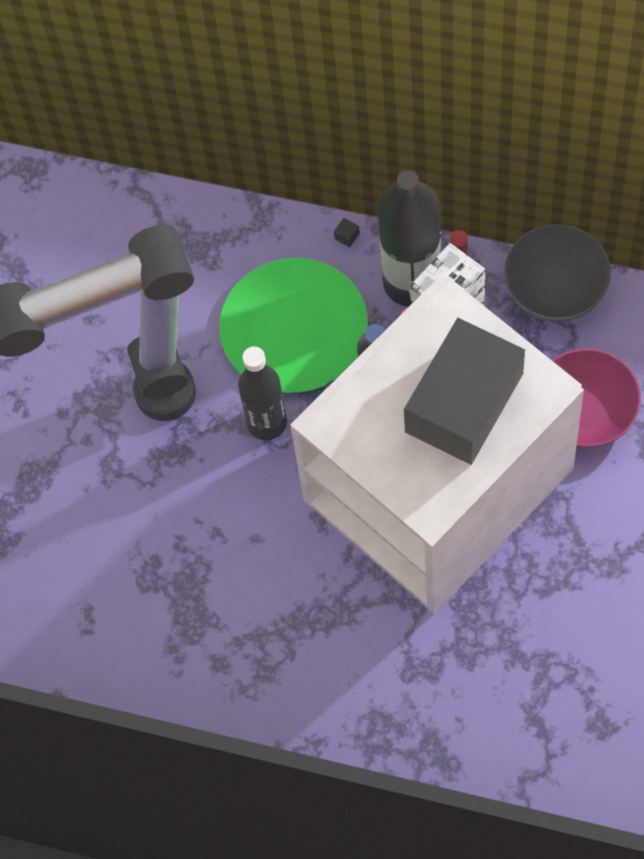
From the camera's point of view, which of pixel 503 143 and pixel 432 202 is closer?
pixel 432 202

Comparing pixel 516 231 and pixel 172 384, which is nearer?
pixel 172 384

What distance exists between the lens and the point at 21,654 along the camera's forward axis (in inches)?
124.68

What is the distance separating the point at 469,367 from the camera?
289.9cm

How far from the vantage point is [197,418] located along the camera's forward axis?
329.2 centimetres

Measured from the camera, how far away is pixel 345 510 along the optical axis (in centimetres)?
320.9

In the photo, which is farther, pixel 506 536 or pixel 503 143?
pixel 503 143

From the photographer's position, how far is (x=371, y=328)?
3174mm

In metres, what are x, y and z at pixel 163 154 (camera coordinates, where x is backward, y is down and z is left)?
(-4.018, -0.495, 0.286)

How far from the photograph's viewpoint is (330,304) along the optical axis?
10.978ft

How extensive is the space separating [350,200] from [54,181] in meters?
0.71

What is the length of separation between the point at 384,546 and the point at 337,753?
0.31 m

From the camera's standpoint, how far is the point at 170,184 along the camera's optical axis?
3.45m

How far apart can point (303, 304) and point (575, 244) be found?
416 mm

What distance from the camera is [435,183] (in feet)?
12.65

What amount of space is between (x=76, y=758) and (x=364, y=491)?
1.944 feet

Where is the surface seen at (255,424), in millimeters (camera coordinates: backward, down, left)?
(-3221, -8, 96)

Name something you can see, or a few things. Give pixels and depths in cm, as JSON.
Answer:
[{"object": "cylinder", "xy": [459, 241], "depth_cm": 334.1}, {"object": "bottle", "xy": [262, 397], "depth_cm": 313.7}]
